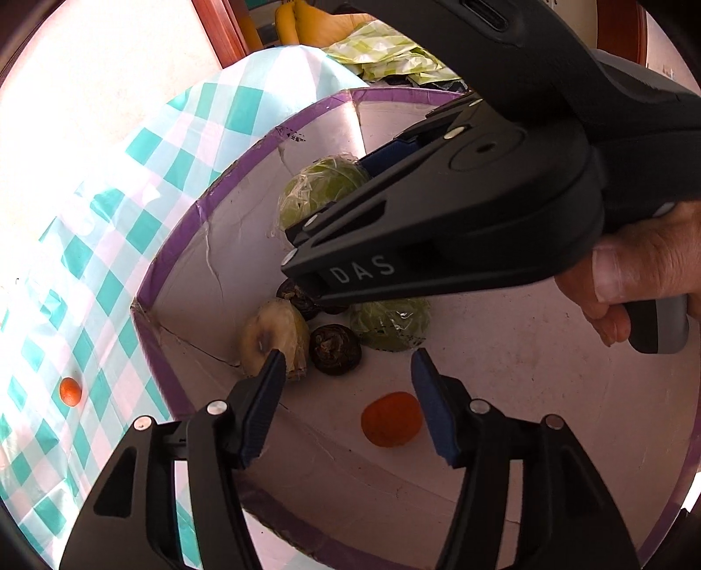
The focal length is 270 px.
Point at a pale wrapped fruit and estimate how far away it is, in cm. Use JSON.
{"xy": [272, 338], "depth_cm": 17.5}
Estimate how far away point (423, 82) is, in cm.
65.9
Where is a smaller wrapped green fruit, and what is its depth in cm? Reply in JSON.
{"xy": [390, 325], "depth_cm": 17.3}
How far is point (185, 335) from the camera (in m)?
0.149
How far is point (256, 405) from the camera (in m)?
0.076
